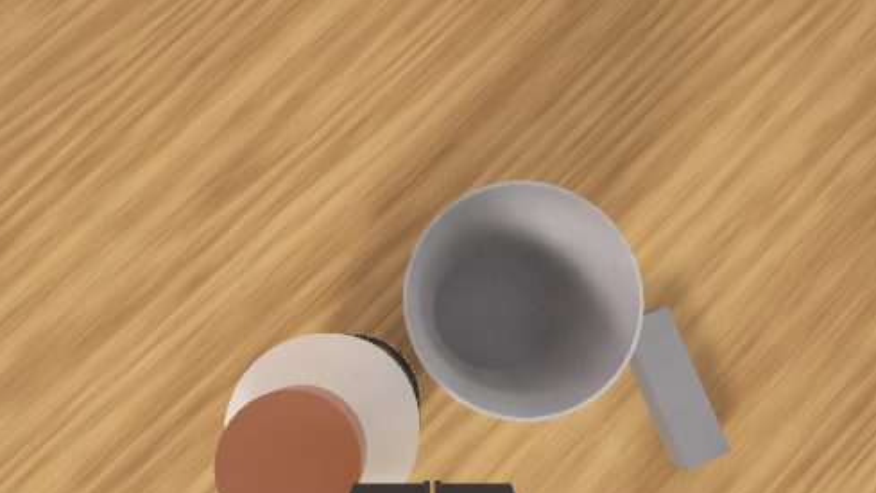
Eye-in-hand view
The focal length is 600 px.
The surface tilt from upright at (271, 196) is 90 deg.
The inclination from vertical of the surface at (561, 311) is 7 deg.
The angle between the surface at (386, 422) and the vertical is 26 deg.
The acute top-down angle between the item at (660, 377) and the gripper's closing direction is 68 deg.
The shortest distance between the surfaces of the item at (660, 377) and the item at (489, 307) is 2.7 centimeters.
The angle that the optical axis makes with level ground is 81 deg.
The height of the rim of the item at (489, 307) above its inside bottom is 8.2 centimeters.
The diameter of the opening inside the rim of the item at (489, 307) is 7.1 centimeters.
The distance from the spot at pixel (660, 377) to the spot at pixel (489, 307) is 7.6 centimeters.
